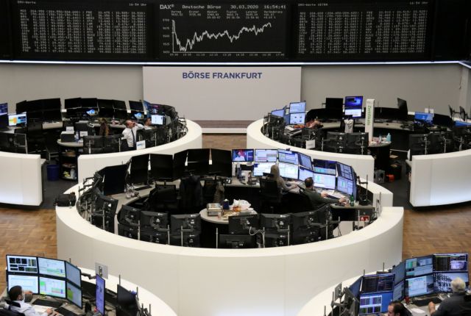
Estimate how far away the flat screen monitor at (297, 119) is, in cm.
1665.6
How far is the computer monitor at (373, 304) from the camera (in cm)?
767.6
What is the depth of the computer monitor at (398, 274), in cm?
789.3
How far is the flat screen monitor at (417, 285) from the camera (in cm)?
811.7
